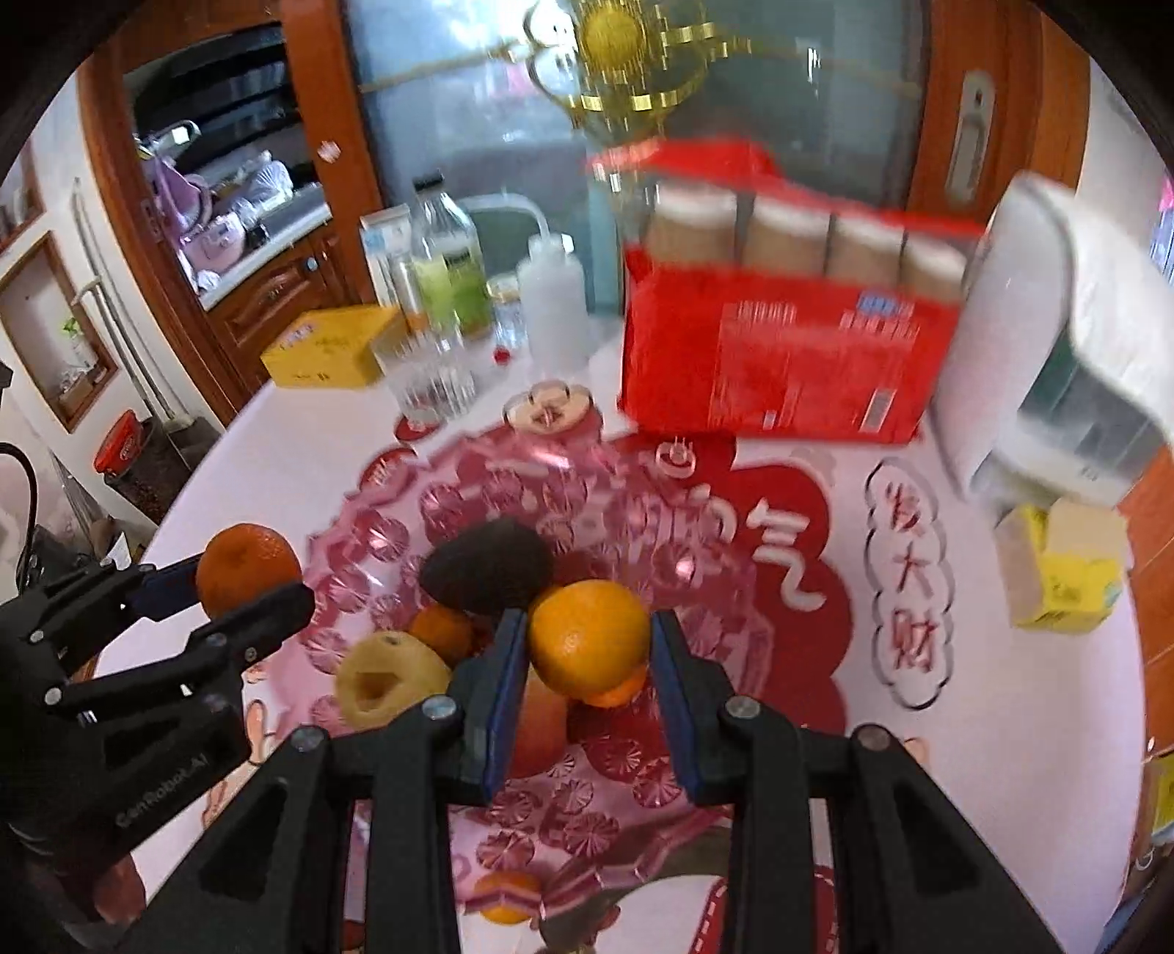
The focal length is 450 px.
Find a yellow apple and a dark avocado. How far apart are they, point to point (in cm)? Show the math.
Yellow apple: pixel (388, 678), depth: about 19.6 cm
Dark avocado: pixel (487, 565), depth: about 24.4 cm
Offset in the image plane: about 6.8 cm
Depth offset = 24.4 - 19.6 = 4.8 cm
Total distance = sqrt(offset in the image plane^2 + depth offset^2) = sqrt(6.8^2 + 4.8^2) = 8.3 cm
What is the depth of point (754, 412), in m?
0.332
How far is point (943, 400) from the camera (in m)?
0.326
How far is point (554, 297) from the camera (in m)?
0.373
